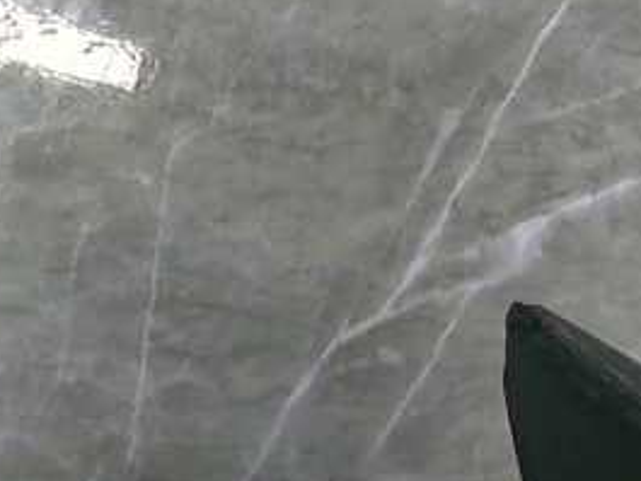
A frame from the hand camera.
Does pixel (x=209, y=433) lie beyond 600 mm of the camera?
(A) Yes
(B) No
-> B
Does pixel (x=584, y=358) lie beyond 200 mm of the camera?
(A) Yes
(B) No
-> B
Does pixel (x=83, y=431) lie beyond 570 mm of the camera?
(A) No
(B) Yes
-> A
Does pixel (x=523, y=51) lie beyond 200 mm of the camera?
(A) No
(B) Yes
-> B
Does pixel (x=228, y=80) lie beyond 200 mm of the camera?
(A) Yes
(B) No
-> A
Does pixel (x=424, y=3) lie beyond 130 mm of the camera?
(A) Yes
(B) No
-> A
